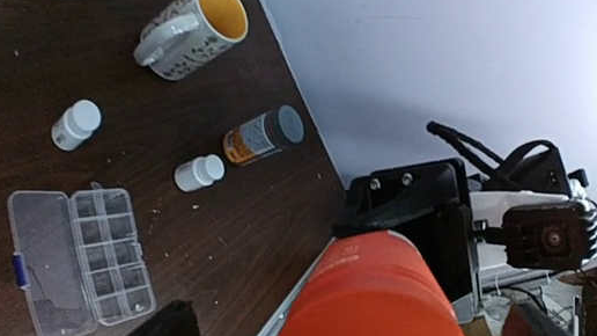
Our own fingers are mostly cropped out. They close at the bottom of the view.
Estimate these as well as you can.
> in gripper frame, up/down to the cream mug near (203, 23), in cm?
Estimate: 3 centimetres up.
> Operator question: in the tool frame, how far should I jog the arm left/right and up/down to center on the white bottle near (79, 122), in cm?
The alignment correction needed for the white bottle near (79, 122) in the tool frame is 24 centimetres left and 3 centimetres down.
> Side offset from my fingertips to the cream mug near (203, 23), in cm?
16 centimetres left to line up with the cream mug near (203, 23).
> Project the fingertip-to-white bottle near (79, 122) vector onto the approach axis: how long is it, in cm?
Close to 20 centimetres.
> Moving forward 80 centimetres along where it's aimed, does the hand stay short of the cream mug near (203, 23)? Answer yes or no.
no
